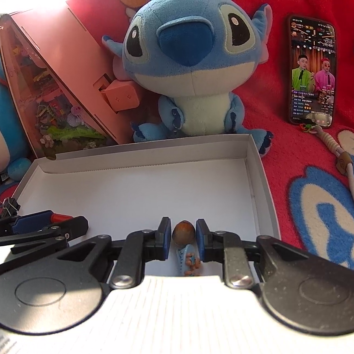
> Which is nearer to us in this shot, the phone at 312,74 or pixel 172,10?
Pixel 172,10 is in front.
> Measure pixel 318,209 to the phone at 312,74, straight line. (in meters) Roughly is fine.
Around 0.19 m, point to point.
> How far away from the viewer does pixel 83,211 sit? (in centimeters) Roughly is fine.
21 cm.
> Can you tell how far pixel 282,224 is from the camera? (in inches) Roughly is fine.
Maybe 6 in.
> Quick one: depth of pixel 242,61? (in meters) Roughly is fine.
0.16 m.
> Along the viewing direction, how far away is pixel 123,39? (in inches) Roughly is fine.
It's about 9 in away.
